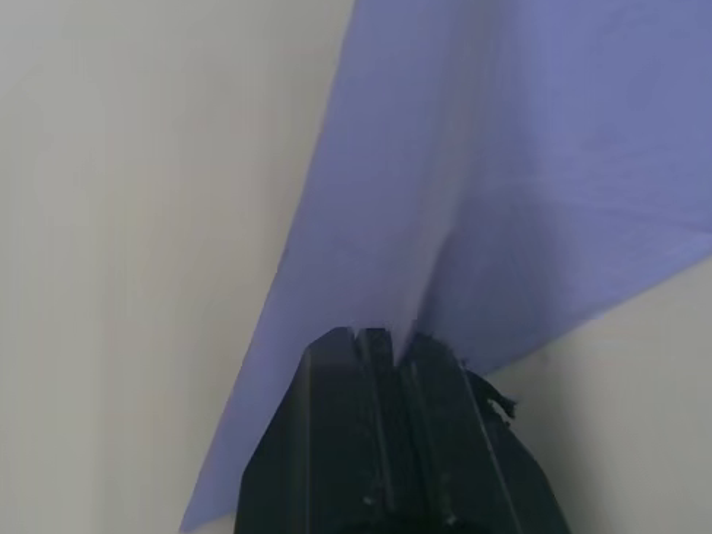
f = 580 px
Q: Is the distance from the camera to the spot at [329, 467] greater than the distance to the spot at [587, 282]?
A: no
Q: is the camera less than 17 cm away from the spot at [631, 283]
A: yes
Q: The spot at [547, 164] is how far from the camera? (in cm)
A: roughly 9.9 cm
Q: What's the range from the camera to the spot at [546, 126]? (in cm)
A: roughly 10.1 cm
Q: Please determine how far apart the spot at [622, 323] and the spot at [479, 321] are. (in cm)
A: roughly 2.2 cm
